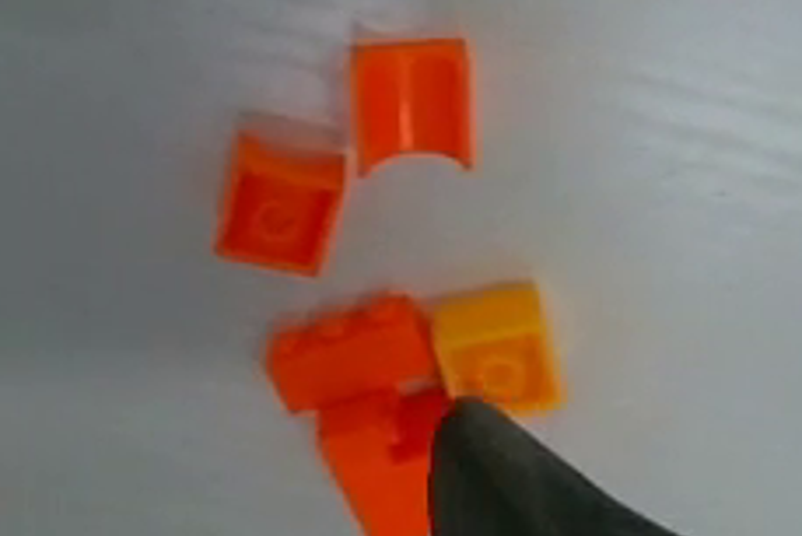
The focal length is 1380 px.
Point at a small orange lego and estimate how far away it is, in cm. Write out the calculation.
Location: (408, 82)
Edges: (356, 108), (471, 100)
Span in pixels = √((471 − 356)² + (108 − 100)²) = 115 px
Real span ≈ 1.6 cm
Depth = focal length × real span / span in pixels = 1380 × 1.6 / 115 = 19.2 cm
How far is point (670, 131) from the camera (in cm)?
18.9
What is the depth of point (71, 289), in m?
0.212
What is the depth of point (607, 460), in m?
0.219
